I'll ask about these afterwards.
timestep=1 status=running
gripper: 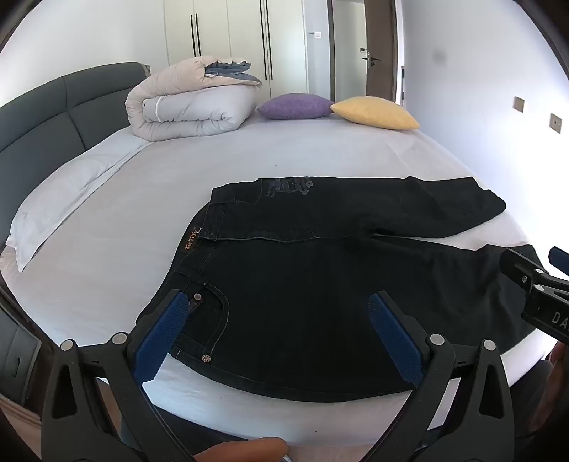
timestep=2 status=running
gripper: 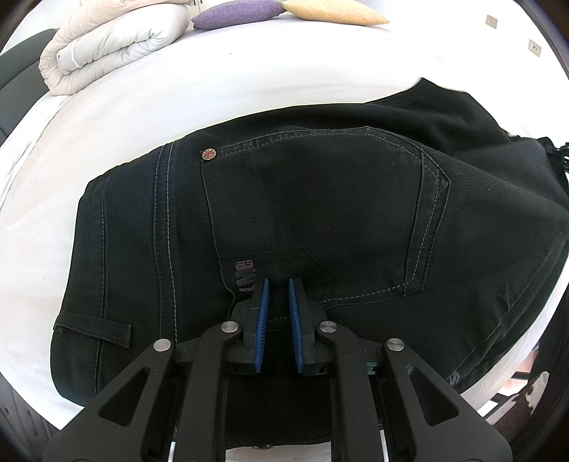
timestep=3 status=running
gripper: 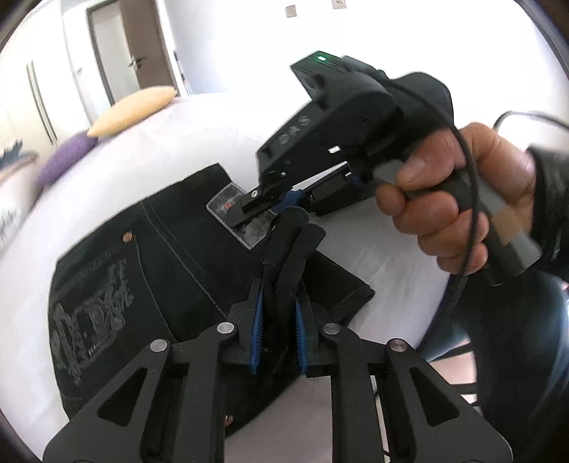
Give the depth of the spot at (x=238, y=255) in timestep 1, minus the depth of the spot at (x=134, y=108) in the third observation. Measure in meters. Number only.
-0.326

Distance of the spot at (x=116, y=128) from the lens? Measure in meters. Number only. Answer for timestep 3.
0.645

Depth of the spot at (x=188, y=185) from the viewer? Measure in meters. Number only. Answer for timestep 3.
0.264

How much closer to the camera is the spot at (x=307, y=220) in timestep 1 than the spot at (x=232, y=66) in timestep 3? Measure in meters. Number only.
1.142

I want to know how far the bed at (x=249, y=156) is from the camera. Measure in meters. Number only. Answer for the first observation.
0.687

